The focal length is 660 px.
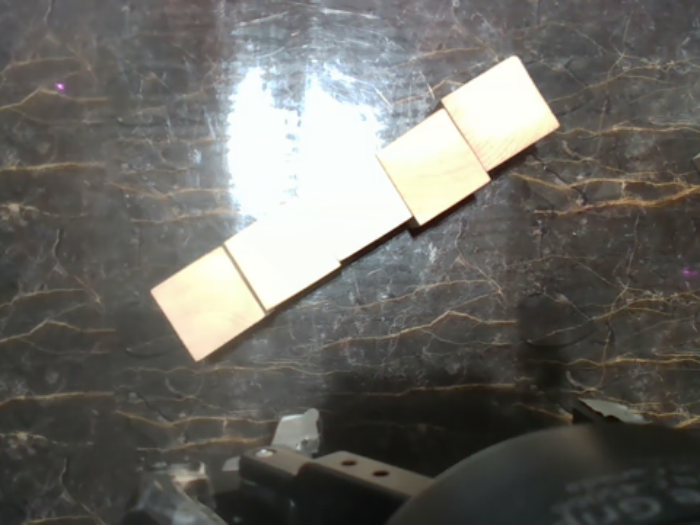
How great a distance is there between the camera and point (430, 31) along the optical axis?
1.390 ft

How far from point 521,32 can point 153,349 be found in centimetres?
31.0

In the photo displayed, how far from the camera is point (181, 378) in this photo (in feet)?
1.39

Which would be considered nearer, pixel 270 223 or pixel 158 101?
pixel 270 223

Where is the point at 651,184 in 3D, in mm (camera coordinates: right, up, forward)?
(192, 50, 429)

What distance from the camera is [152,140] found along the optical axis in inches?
16.54

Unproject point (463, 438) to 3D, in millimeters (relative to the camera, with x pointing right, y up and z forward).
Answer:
(73, -113, 429)

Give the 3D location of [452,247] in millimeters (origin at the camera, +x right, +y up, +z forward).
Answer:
(66, 10, 427)

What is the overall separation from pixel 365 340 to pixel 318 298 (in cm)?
4.1

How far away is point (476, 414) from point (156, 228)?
238 millimetres

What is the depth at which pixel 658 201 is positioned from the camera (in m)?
0.43

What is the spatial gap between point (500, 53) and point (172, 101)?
0.693ft

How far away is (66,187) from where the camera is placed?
1.374ft

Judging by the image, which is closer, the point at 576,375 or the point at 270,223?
the point at 270,223

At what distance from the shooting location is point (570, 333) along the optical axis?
1.411ft

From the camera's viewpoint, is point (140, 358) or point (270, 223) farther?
point (140, 358)

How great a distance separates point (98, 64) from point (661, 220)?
0.37 metres

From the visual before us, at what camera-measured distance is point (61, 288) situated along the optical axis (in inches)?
16.53

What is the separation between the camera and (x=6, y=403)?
1.379 feet

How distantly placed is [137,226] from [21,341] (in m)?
0.11

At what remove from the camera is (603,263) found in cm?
43.0
